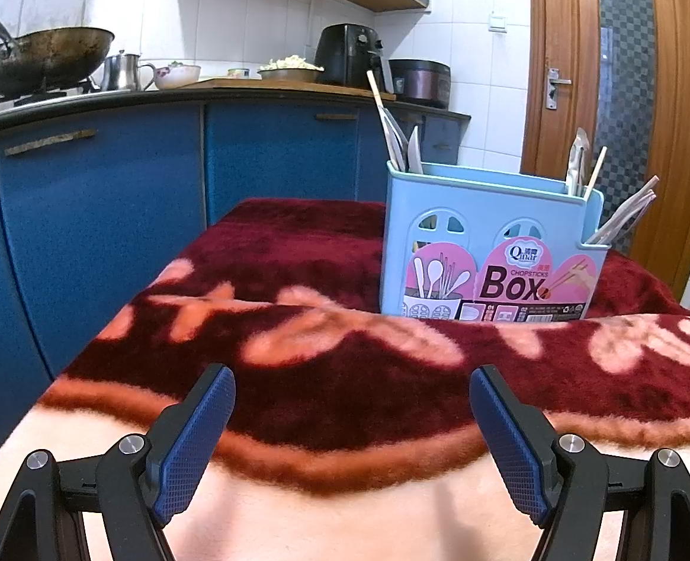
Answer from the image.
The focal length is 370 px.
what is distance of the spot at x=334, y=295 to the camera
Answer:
About 12.7 inches.
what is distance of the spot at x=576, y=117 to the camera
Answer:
About 45.4 inches.
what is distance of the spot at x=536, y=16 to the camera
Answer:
About 42.2 inches.
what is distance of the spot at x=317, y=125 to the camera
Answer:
About 31.7 inches.
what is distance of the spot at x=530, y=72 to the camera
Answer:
About 47.0 inches.
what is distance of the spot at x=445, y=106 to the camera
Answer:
About 55.0 inches.
